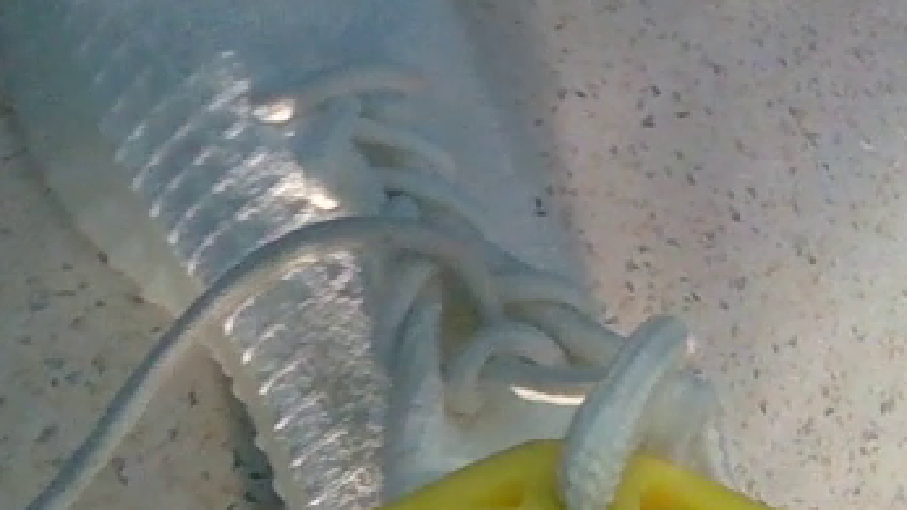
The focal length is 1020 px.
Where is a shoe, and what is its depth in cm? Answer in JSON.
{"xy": [239, 56], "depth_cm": 17.8}
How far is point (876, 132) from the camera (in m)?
0.314
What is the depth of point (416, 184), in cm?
18.0
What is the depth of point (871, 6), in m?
0.335
